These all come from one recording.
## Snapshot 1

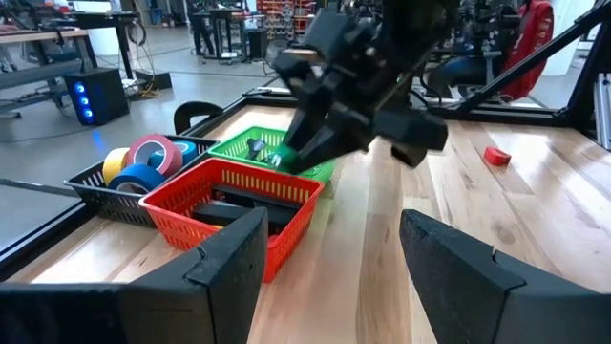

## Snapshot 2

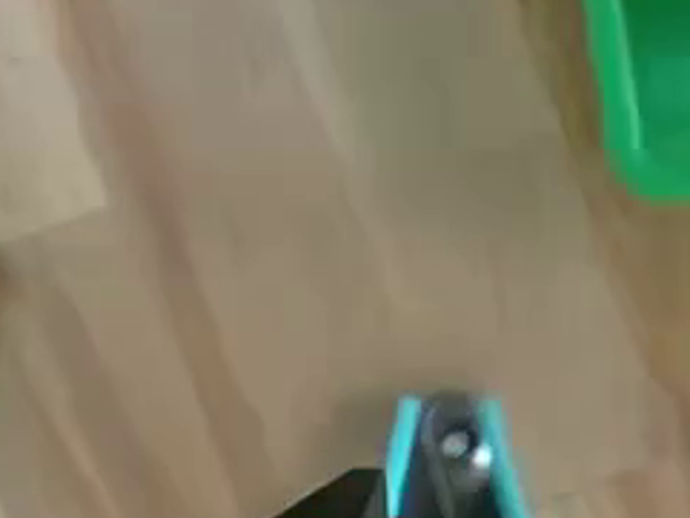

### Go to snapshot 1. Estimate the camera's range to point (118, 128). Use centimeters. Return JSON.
{"estimate_cm": 237}

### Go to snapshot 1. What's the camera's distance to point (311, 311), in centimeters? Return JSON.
{"estimate_cm": 25}

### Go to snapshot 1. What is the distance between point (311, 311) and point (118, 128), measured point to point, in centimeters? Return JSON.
{"estimate_cm": 261}

